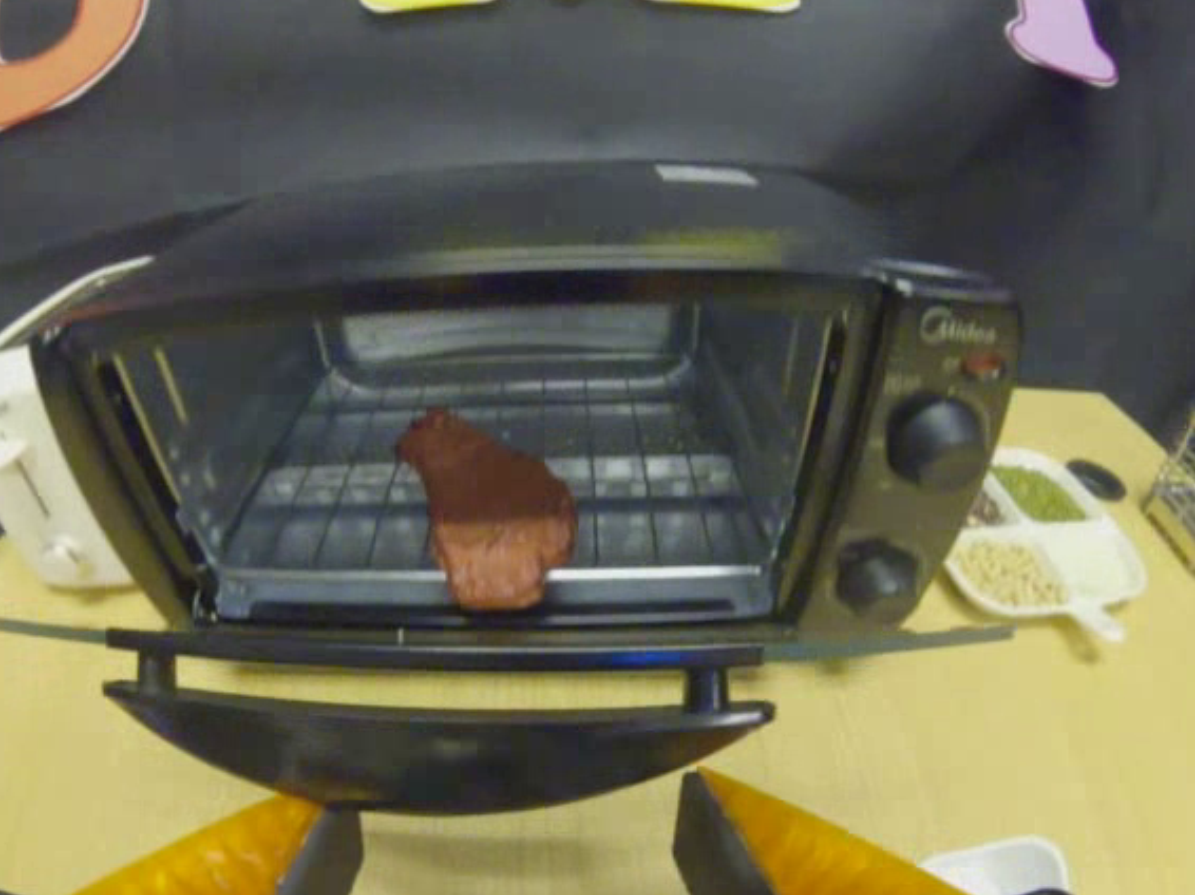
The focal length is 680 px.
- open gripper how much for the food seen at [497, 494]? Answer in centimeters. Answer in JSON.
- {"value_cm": 5.8}
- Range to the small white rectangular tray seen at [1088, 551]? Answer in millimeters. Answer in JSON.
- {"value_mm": 299}
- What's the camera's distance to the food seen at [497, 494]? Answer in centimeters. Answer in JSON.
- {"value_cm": 28.0}
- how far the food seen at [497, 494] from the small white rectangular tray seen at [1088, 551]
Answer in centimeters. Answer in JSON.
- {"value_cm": 34.6}
